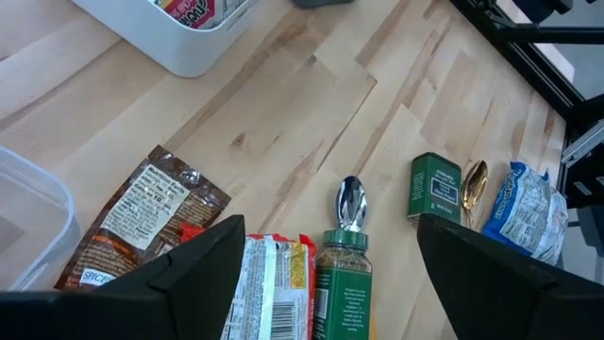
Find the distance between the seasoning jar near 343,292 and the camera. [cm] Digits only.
26.0
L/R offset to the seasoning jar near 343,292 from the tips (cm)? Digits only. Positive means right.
2.2
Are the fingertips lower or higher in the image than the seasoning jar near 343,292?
higher
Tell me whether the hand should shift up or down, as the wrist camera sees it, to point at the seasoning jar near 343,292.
down
